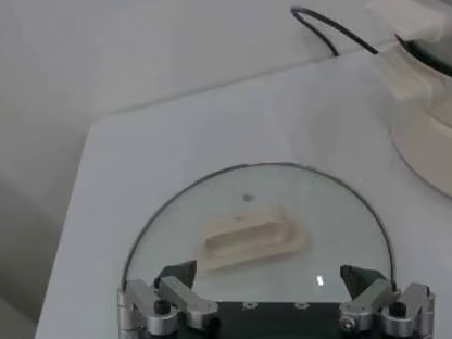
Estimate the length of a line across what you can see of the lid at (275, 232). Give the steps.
Real size ≈ 26.9 cm
Edges: (141, 232), (385, 232)
Size in the image = 385 - 141 = 244 px
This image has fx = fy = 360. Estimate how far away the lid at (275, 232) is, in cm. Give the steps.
Distance from the camera = focal length * real size / size in the image = 360 * 26.9 / 244 = 39.7 cm
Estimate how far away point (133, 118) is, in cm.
59.9
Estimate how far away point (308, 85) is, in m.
0.58
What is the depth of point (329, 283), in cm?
33.5
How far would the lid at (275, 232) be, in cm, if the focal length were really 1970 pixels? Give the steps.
Distance from the camera = focal length * real size / size in the image = 1970 * 26.9 / 244 = 217.2 cm
